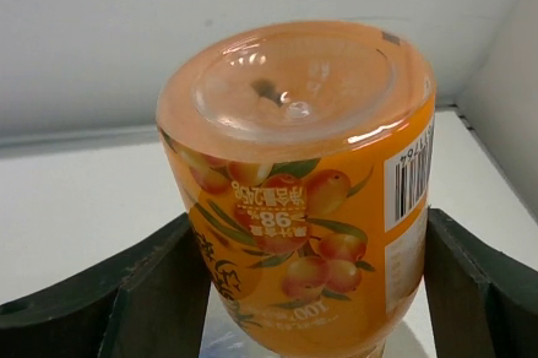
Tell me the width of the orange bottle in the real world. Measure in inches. about 2.2 in
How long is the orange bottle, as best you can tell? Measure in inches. about 3.5 in
